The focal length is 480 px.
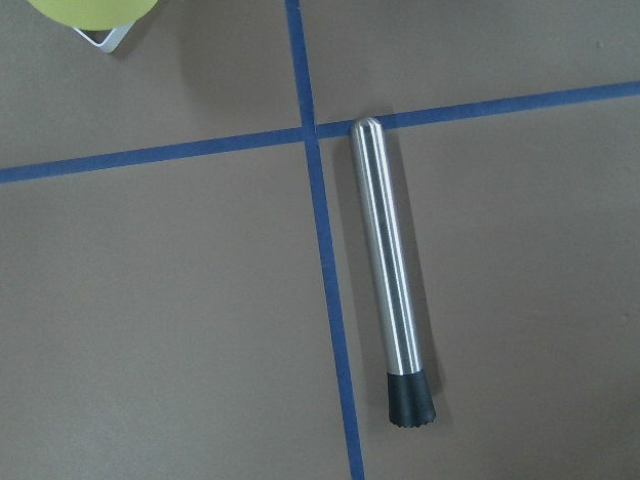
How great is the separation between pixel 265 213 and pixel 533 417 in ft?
0.804

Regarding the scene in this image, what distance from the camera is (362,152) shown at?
1.055 ft

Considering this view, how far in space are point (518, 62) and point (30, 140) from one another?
0.344 meters

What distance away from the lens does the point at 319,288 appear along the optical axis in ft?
1.117

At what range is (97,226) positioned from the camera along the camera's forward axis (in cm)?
33.6

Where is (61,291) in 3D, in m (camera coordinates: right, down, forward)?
(-0.184, 0.037, 0.338)

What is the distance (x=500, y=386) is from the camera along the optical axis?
13.62 inches

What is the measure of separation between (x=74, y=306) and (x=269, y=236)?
0.485 feet

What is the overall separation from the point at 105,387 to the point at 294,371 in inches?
5.41

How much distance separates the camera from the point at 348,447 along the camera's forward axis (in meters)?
0.348

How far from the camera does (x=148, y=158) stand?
0.333 m

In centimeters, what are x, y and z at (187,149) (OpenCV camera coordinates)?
(-9.3, -6.3, 33.3)

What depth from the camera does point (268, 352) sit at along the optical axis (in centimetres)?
34.3

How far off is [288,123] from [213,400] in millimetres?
205

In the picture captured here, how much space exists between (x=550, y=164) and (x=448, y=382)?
0.561 ft

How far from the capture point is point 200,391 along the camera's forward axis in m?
0.344

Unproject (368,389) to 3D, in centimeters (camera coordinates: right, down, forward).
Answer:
(3.5, 10.8, 34.5)

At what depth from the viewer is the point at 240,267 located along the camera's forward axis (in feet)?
1.112
